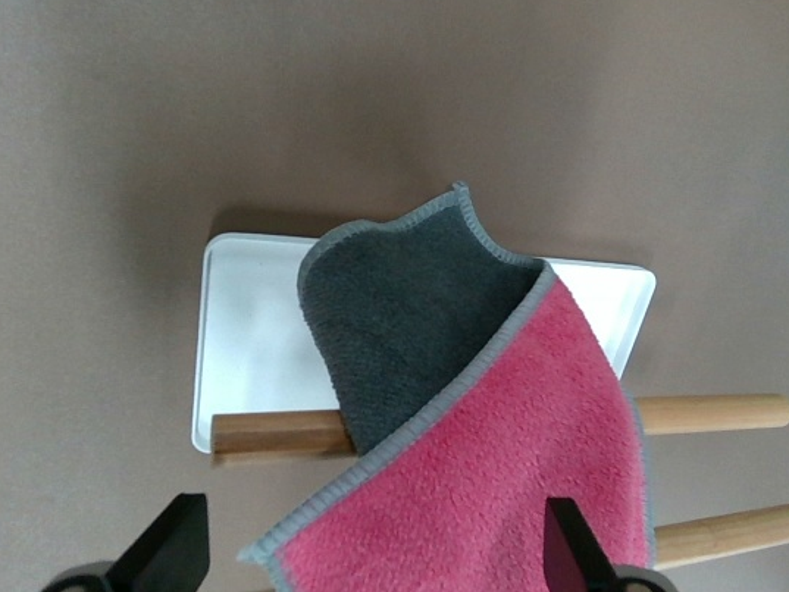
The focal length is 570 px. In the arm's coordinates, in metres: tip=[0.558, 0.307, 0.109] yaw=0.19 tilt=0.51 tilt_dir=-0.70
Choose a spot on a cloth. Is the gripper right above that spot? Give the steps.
Cloth: at (482, 479)
Going straight down, the gripper lands at: (378, 508)
Gap right in the image ≈ 0.029 m
Gap up in the image ≈ 0.009 m
Image right, in the arm's axes = (cos(yaw), sin(yaw)) = (cos(0.19), sin(0.19)) = (0.982, 0.189)
Image up, in the arm's axes = (-sin(yaw), cos(yaw)) = (-0.189, 0.982)
Move = gap right × image right + gap up × image up = 0.029 × (0.982, 0.189) + 0.009 × (-0.189, 0.982) = (0.027, 0.014) m
New position = tip + move = (0.558, 0.307) + (0.027, 0.014) = (0.585, 0.321) m
Distance to move = √(0.027² + 0.014²) = 0.030 m
Lined up (within 0.02 m)? 0.030 ≥ 0.02, so no
